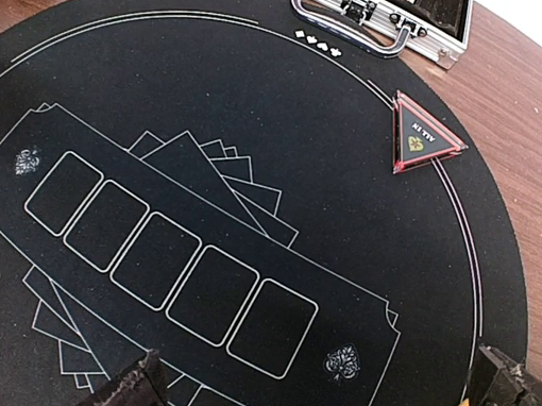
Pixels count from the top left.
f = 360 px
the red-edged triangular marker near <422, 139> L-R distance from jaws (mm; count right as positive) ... 74
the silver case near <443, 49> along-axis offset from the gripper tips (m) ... 0.254
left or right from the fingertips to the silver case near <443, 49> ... right
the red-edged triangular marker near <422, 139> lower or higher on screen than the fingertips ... higher
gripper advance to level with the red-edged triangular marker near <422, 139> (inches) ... 7.1
